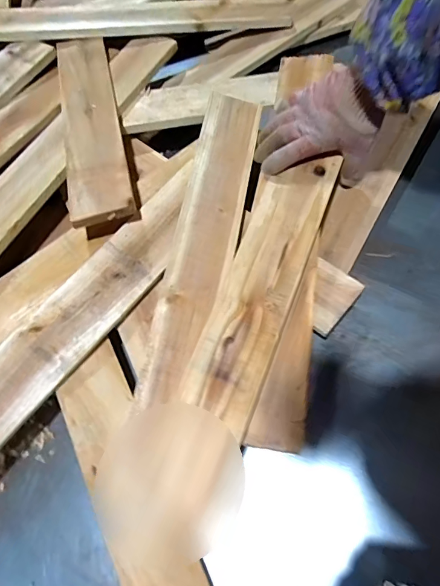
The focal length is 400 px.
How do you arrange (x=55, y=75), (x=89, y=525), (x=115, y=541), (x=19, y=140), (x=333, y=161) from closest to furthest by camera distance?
(x=115, y=541), (x=89, y=525), (x=333, y=161), (x=19, y=140), (x=55, y=75)

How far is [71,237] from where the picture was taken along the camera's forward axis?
53.5 centimetres

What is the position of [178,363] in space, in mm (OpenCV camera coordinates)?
(-47, 81, 457)

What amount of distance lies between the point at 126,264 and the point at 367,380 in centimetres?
32.9

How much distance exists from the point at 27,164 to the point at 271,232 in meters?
0.354

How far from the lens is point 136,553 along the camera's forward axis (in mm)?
410

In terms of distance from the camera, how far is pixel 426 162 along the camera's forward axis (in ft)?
1.960

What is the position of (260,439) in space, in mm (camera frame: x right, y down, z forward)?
(41, 149, 407)

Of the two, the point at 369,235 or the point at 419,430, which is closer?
the point at 419,430

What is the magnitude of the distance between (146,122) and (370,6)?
1.103 ft

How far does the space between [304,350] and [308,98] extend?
1.019ft

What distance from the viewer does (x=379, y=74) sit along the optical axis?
0.414 meters

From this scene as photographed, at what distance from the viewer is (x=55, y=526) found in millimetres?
459

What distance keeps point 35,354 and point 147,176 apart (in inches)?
11.51

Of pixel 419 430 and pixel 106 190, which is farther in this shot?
pixel 106 190

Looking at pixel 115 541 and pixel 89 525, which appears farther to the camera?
pixel 89 525

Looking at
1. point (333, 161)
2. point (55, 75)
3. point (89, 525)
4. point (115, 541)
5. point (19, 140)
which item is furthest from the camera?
point (55, 75)

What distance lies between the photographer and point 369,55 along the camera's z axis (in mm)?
428

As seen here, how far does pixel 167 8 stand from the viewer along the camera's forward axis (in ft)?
2.337

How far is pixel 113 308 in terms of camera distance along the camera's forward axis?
0.488 meters

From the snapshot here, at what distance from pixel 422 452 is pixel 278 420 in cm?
17.6

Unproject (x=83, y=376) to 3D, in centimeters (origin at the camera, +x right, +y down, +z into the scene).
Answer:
(-16.3, 10.0, 48.0)

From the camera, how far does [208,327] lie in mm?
445
